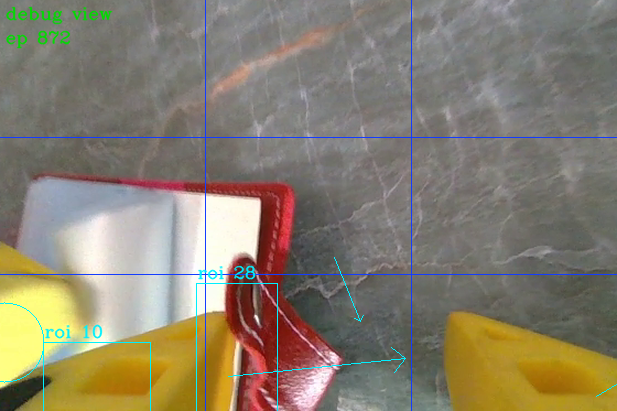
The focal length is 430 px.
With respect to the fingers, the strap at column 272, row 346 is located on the left.
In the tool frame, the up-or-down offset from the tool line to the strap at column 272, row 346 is 0.9cm down.
